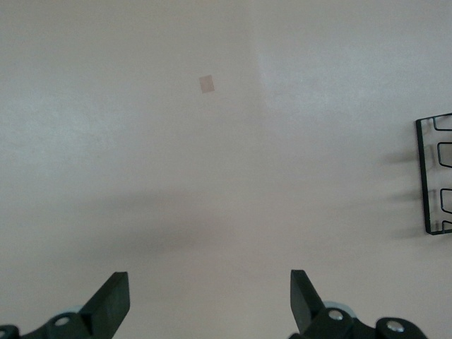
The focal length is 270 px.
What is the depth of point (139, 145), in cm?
52.7
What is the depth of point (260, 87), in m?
0.508
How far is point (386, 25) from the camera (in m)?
0.489
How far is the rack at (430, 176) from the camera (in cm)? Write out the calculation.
Physical span ≈ 22.9 cm
Opposite edges: (433, 116), (433, 234)
Span in pixels = 234 - 116 = 118 px
Depth = focal length * physical span / span in pixels = 270 * 22.9 / 118 = 52.4 cm
